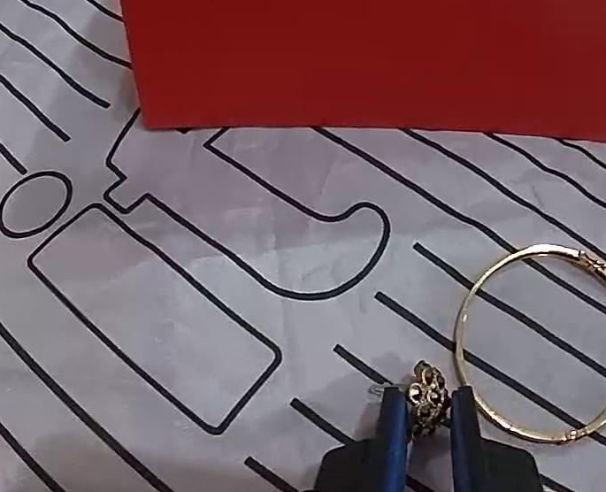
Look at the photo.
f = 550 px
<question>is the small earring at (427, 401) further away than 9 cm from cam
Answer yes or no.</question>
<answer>yes</answer>
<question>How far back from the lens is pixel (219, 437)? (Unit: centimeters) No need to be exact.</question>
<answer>12</answer>
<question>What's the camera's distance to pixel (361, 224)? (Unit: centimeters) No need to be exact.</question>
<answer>16</answer>
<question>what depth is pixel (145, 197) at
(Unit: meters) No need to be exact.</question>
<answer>0.16</answer>
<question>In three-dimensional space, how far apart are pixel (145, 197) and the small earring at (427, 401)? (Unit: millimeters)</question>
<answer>100</answer>
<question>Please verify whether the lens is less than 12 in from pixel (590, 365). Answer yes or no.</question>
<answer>yes</answer>
